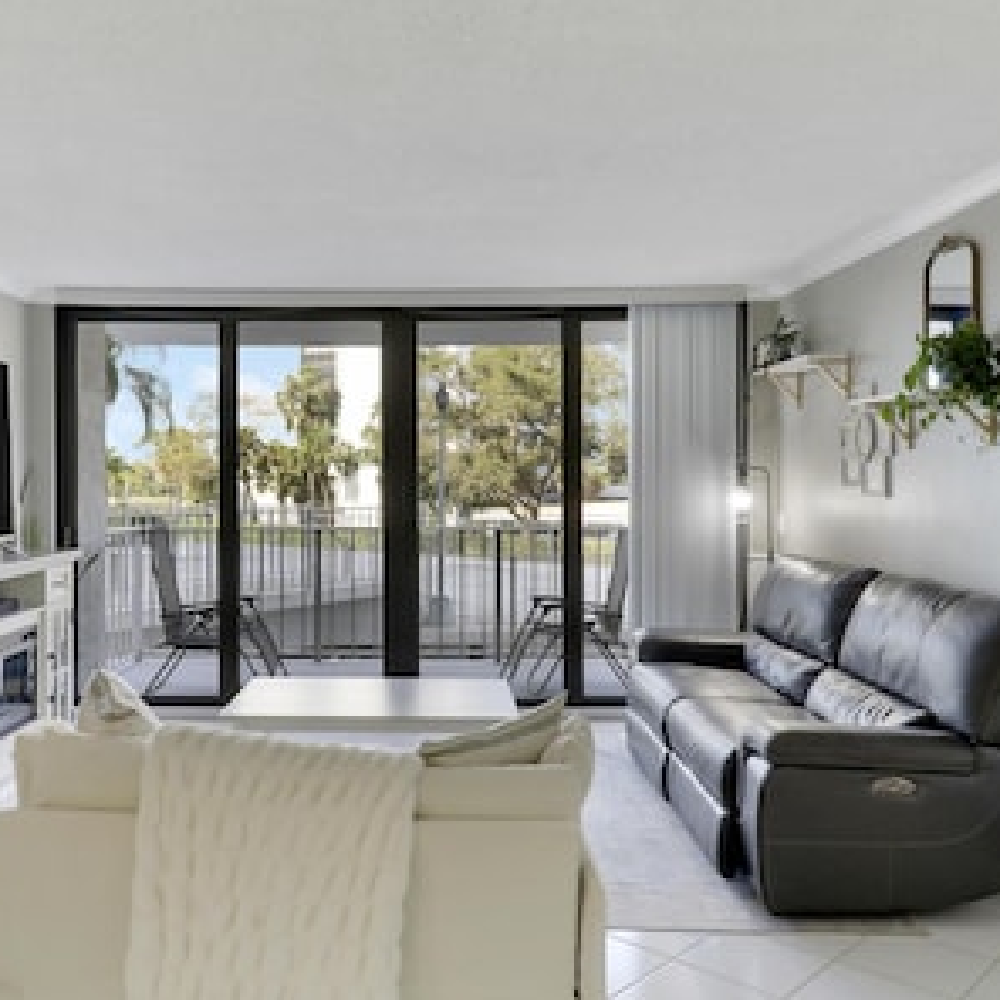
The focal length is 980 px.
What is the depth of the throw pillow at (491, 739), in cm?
211.9
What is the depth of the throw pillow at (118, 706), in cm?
225.8
